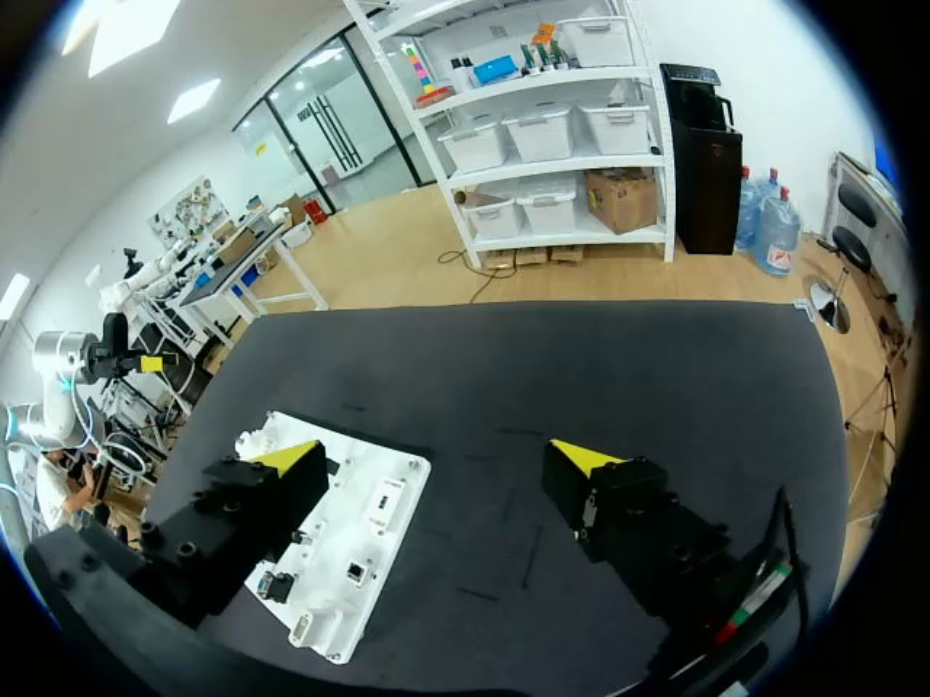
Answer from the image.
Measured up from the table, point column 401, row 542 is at 0.0 centimeters.
